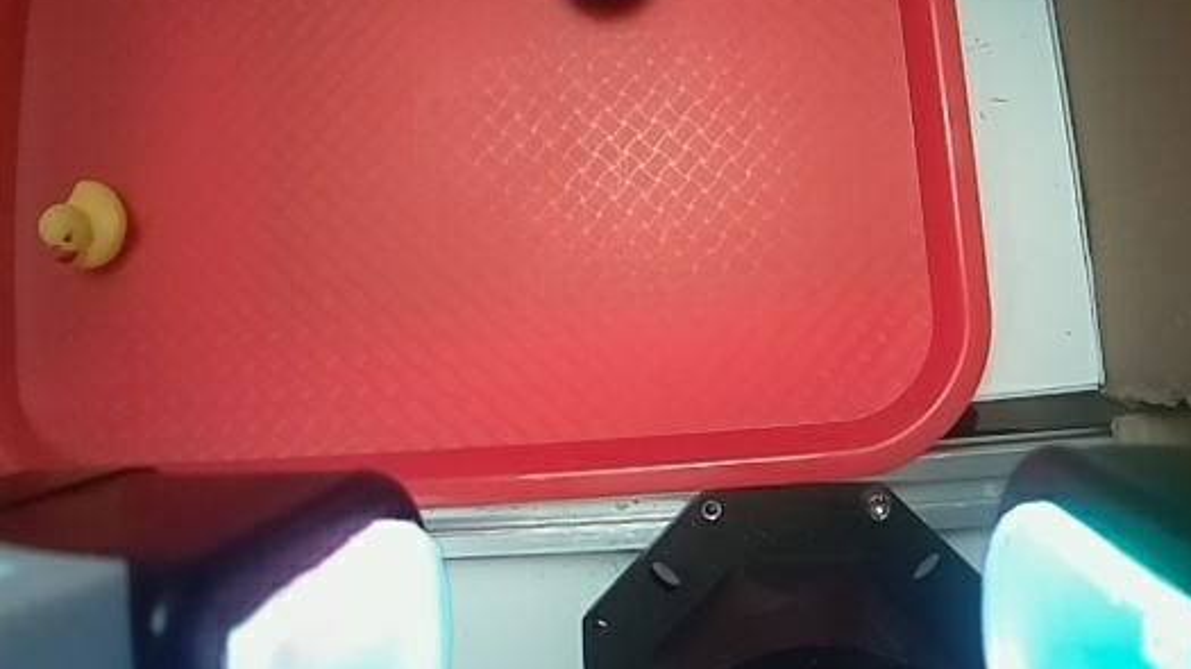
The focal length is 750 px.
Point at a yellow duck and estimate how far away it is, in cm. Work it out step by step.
Pixel: (82, 227)
Edge pixels: (66, 201), (113, 256)
Size in pixels = √((113 − 66)² + (256 − 201)²) = 72 px
Real size ≈ 3.1 cm
Distance from the camera = focal length × real size ÷ size in pixels = 750 × 3.1 ÷ 72 = 32.3 cm
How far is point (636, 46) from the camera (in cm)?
32.4
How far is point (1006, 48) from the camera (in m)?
0.32
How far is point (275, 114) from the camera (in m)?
0.33
